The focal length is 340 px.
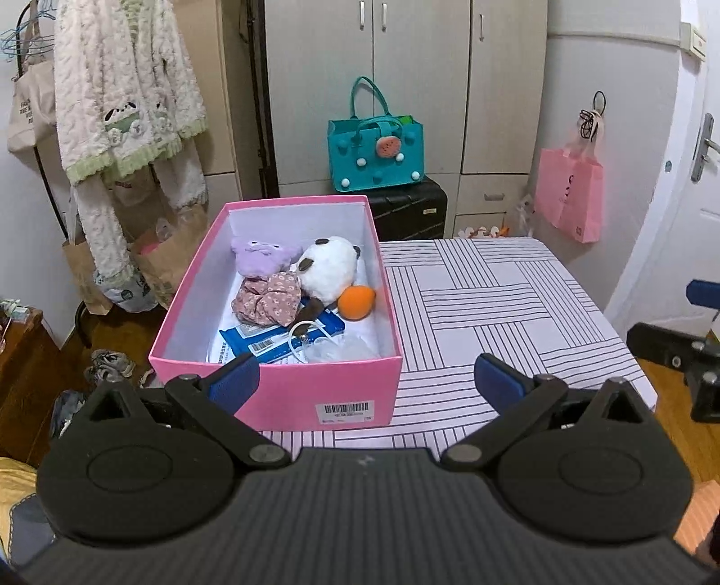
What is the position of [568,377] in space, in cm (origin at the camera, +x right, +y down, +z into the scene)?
(24.7, 11.9, 33.6)

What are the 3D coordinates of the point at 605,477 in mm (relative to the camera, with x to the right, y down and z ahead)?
(43, 36, 40)

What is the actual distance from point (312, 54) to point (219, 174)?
0.587 meters

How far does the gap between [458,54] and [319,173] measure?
66.8cm

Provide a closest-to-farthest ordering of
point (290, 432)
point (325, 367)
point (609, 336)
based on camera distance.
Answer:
point (325, 367), point (290, 432), point (609, 336)

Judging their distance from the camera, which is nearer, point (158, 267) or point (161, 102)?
point (161, 102)

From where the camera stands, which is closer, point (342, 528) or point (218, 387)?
point (342, 528)

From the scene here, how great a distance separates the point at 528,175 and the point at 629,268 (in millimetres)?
656

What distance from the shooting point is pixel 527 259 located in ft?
1.754

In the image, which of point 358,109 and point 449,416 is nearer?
point 449,416

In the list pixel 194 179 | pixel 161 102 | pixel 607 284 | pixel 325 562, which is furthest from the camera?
pixel 194 179

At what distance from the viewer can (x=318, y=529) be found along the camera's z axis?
38 mm

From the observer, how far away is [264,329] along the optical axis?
378 mm

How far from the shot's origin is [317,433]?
0.967 feet

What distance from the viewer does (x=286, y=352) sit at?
1.172 ft

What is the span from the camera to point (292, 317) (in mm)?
377

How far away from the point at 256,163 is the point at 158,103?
0.573 metres

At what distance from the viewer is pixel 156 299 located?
1068mm

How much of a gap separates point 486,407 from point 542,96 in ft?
4.354

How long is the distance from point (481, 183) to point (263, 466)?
4.587ft

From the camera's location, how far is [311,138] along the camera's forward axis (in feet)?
3.491

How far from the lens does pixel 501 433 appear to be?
0.064 m

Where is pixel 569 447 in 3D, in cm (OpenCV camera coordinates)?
(4.1, 3.3, 5.1)
